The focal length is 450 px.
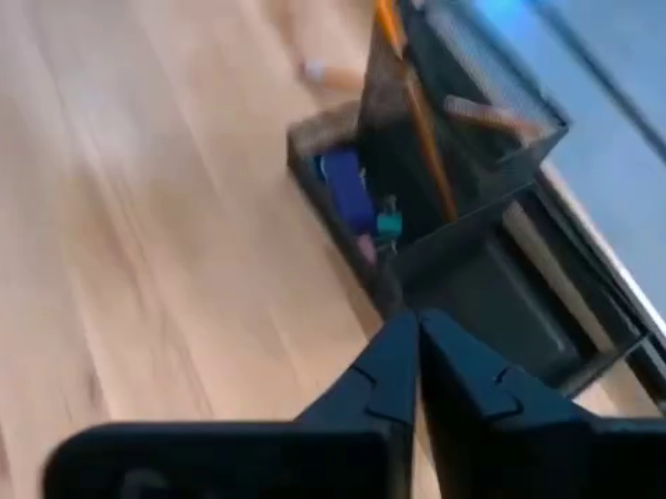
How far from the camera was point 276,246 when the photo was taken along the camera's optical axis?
278 millimetres

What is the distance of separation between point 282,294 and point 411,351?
0.19m

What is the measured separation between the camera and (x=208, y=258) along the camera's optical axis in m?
0.27

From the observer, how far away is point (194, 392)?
240mm

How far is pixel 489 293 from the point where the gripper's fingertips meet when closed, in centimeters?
18.2

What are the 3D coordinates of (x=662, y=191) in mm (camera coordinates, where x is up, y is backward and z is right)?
(170, -1231, 968)

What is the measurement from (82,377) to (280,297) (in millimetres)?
106

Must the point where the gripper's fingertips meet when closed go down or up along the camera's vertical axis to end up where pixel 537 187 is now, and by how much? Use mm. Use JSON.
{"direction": "up", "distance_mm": 61}

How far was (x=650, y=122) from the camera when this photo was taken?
1349 mm

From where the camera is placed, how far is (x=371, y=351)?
3.17 inches

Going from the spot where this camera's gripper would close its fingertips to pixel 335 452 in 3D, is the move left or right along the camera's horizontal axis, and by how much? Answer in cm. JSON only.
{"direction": "left", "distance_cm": 2.2}

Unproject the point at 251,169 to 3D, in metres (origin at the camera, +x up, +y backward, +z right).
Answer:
(0.051, -0.299, -0.051)

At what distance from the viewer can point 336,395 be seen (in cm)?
6.4

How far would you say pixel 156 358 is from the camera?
245 mm

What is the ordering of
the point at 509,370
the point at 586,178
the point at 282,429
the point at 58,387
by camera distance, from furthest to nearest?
the point at 586,178 > the point at 58,387 > the point at 509,370 > the point at 282,429

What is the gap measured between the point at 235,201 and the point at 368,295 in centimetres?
10.1

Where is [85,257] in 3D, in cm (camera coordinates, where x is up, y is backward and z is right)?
(-0.4, -26.6, -13.7)

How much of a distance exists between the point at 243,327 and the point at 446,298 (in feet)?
0.39

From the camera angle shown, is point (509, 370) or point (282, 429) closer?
point (282, 429)

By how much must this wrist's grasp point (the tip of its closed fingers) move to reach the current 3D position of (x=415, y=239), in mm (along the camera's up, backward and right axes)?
(25, -165, 29)

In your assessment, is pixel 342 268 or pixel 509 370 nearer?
pixel 509 370

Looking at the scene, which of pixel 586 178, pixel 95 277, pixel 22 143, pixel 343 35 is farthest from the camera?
pixel 586 178

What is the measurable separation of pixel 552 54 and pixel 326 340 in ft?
5.14

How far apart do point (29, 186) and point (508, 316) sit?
0.965 ft

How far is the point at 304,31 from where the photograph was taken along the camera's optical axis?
0.36 m

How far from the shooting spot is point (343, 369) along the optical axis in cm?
25.0
